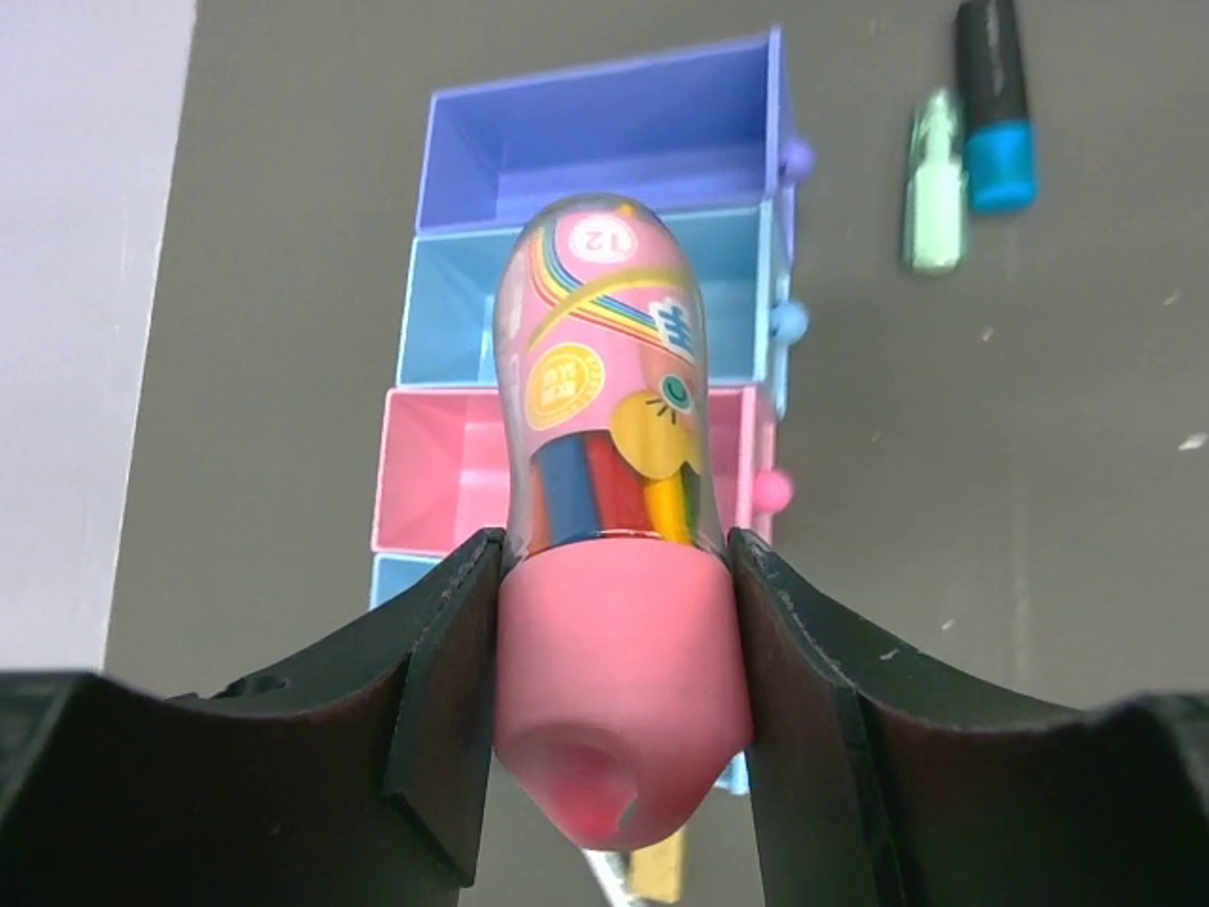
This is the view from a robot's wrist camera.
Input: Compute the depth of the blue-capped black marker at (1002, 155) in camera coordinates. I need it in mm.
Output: Depth: 324 millimetres.
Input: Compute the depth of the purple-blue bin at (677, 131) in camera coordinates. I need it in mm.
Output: Depth: 370 millimetres.
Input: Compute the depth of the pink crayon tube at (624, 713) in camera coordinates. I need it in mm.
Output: Depth: 104 millimetres.
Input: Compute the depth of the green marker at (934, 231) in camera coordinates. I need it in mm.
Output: Depth: 331 millimetres.
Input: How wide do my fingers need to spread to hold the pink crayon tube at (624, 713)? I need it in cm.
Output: That'd be about 4 centimetres.
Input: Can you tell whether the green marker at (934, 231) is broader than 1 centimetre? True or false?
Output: true
